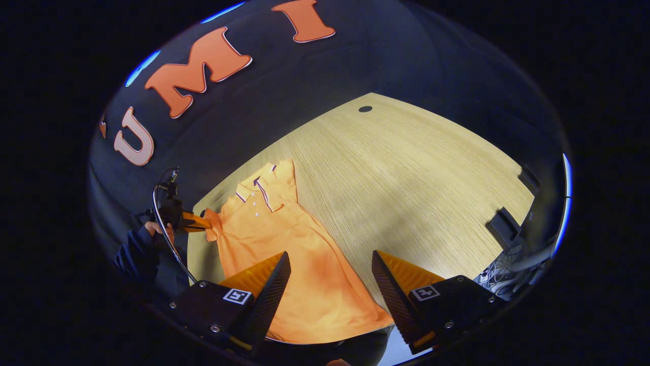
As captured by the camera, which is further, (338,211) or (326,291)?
(338,211)

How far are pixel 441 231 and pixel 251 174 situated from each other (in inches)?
23.40

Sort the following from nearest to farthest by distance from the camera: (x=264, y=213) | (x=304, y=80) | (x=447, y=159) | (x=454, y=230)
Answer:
(x=454, y=230) < (x=447, y=159) < (x=264, y=213) < (x=304, y=80)

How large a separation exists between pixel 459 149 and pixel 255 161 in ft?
2.215

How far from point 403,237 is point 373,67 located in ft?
2.252

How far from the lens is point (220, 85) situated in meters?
0.348

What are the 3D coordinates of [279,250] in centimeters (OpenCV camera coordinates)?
(-9.2, 14.3, 29.2)

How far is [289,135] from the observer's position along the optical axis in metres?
0.609

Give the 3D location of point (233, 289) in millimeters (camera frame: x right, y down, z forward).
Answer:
(-55, 69, 67)

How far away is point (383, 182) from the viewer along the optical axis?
0.304m

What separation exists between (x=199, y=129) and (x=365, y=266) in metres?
0.689

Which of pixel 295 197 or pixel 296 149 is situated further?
pixel 296 149

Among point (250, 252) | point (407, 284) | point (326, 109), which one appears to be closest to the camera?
point (407, 284)

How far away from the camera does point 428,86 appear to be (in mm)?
453

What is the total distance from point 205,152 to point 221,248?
442 mm

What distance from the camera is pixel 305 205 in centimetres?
35.2

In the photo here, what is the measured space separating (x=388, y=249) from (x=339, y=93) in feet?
2.049

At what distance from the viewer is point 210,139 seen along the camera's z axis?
488mm

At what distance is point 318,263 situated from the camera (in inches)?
9.86

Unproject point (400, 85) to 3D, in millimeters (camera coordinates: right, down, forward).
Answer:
(328, -505, 524)

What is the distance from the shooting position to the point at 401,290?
7.4 cm

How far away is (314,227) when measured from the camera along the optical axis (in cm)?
29.8

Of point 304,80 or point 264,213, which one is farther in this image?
point 304,80
